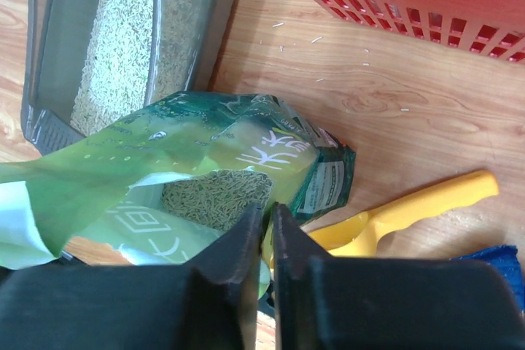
The scoop handle has a width of 0.027m.
At its longest, the scoop handle measures roughly 0.112m.
When the scoop handle and the litter box at (119, 52) are compared by camera distance, the farther is the litter box.
